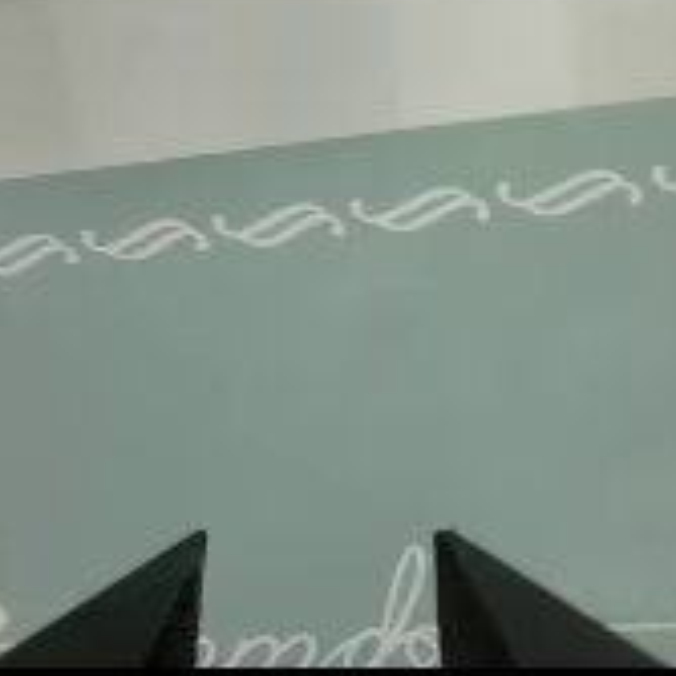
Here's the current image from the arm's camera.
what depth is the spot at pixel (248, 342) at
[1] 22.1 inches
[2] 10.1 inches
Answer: 2
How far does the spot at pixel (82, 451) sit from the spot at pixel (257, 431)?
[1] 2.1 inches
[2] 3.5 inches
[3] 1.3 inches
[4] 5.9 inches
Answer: 1
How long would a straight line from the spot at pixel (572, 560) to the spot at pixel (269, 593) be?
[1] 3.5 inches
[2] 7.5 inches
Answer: 1
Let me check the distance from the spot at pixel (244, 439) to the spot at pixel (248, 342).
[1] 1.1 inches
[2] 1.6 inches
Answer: 1
